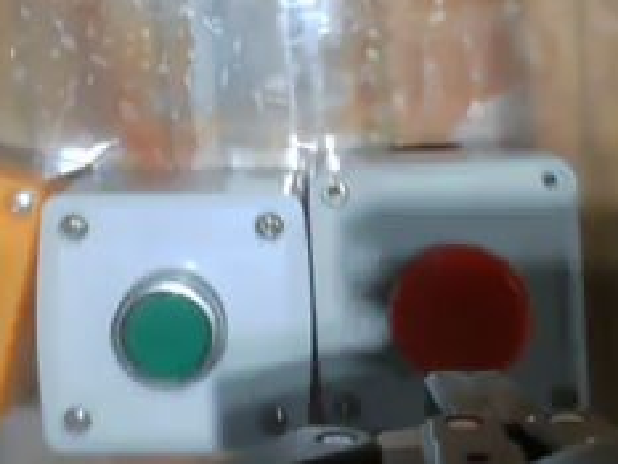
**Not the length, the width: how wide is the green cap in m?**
0.025

